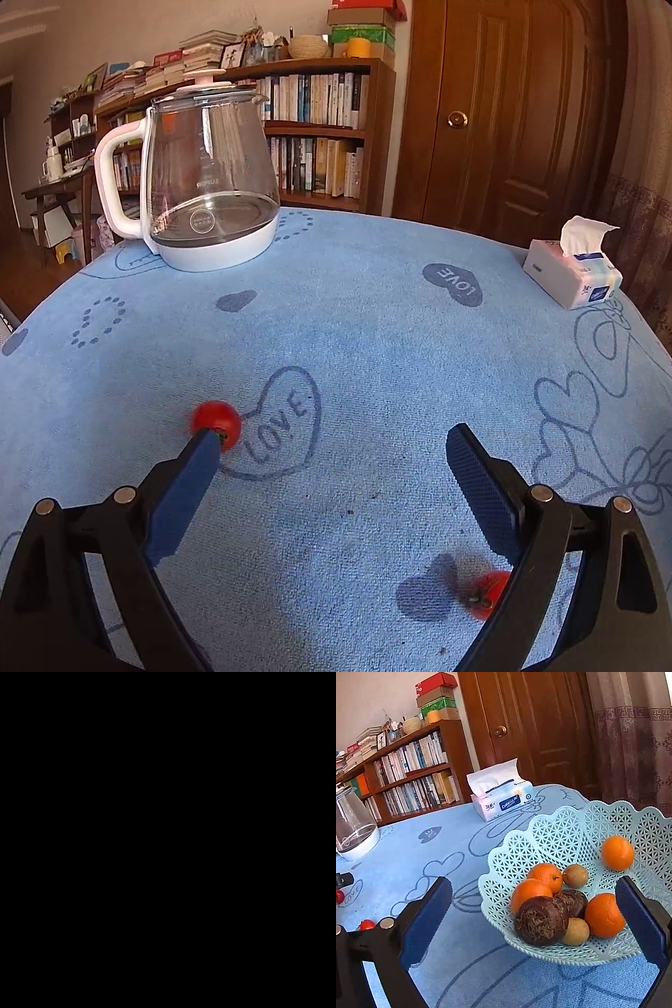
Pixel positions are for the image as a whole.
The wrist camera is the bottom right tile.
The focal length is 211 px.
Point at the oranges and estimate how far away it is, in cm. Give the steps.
Position in the image: (531, 892)
Edges: (510, 901), (545, 884)
Apparent span = sqrt((545 - 510)^2 + (901 - 884)^2) = 39 px
Actual span ≈ 3.4 cm
Distance from the camera = focal length * actual span / apparent span = 211 * 3.4 / 39 = 18.4 cm
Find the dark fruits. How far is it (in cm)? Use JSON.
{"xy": [541, 920], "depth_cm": 13.9}
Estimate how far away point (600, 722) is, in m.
0.895
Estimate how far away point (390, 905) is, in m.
0.250
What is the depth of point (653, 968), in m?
0.117
